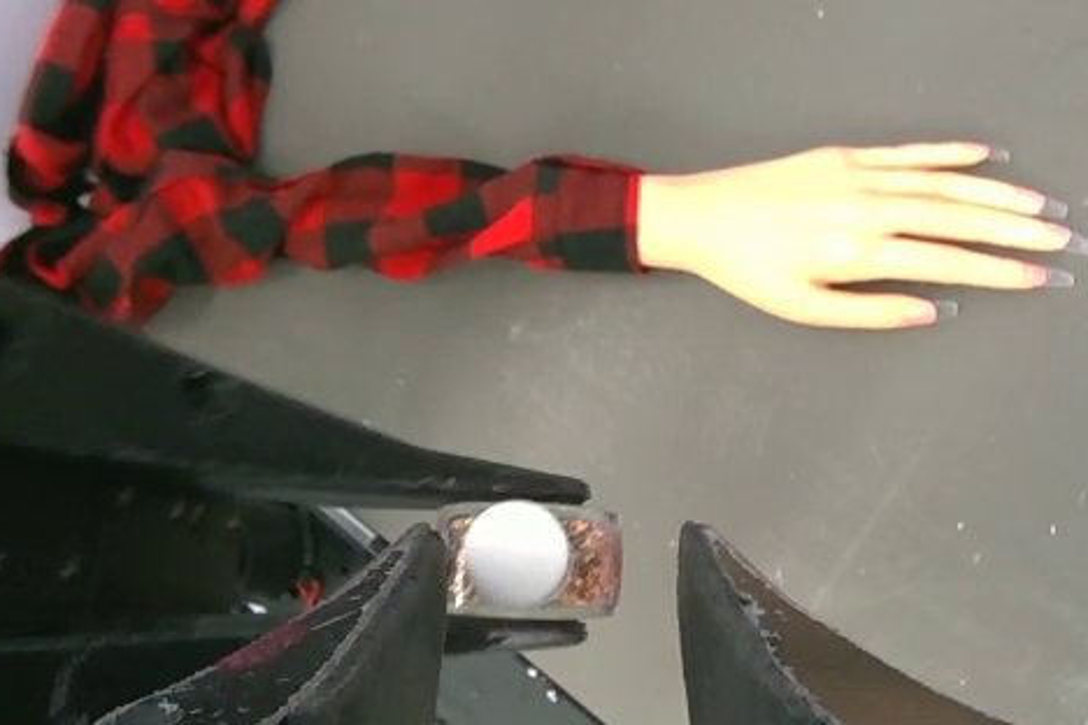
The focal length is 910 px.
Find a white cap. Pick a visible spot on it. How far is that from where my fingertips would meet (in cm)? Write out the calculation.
Where the fingertips would meet: at (562, 540), depth ≈ 14.9 cm
White cap: at (517, 547), depth ≈ 16.2 cm
Ahead = object depth − fingertip depth = 16.2 − 14.9 = 1.3 cm
Right of the fingertips ≈ -0.8 cm
Down from the fingertips ≈ 0.3 cm
Total distance = √(ahead² + right² + down²) = √(1.3² + (-0.8)² + 0.3²) = 1.6 cm
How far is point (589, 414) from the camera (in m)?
0.504
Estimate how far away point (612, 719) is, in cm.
48.7
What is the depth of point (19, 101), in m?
0.591
